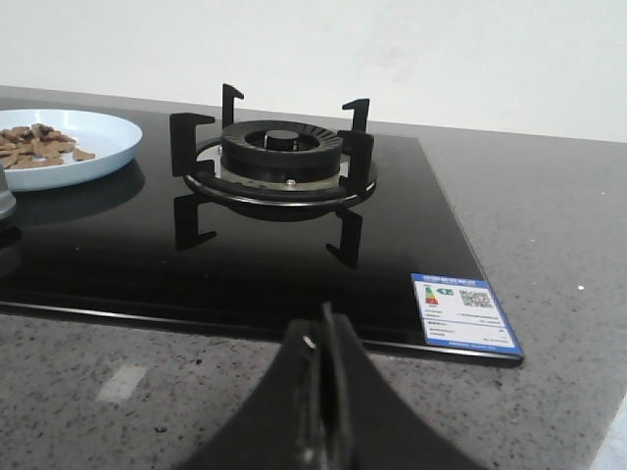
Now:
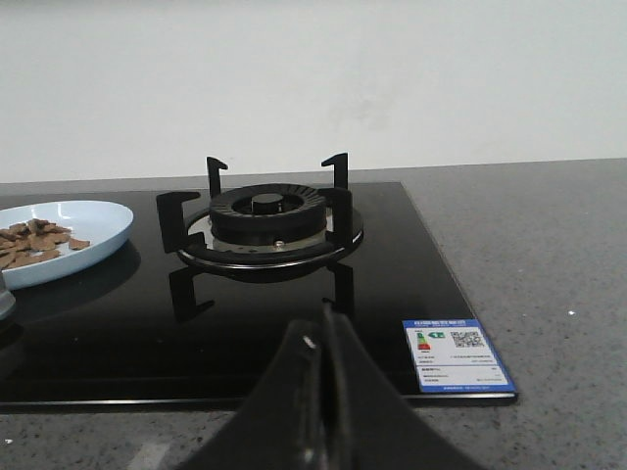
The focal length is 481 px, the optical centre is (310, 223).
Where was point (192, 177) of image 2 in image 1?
[201, 106]
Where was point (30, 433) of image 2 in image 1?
[25, 335]
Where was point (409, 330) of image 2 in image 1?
[417, 283]
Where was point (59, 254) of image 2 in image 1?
[62, 162]
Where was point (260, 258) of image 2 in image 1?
[269, 194]
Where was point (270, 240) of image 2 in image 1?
[282, 177]
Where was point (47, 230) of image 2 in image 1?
[51, 137]
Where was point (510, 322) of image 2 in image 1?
[519, 289]
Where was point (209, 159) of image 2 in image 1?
[225, 86]
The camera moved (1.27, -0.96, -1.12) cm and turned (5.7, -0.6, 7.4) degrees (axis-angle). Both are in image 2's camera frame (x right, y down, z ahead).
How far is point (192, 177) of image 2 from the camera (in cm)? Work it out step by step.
In image 1: (201, 106)
Lens distortion: small
With the camera's turn undone = (201, 106) rotated by (-5.7, 0.6, -7.4) degrees = (197, 170)
Parallax in y = 170 − 177 = -7 px, too small to triangulate
Depth ≈ 71.7 cm
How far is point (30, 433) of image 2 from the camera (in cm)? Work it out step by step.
In image 1: (25, 335)
Lens distortion: small
With the camera's turn undone = (25, 335) rotated by (-5.7, 0.6, -7.4) degrees = (43, 423)
Parallax in x = 43 − 30 = 13 px
Pixels from centre = 43 − 310 = -267 px
Depth = (focal length × move right − pixels from centre × move ahead) / parallax = (481 × 1.27 − (-267) × (-1.12)) / 13 = (610.87 − 299.04) / 13 = 311.83 / 13 = 24.0 cm
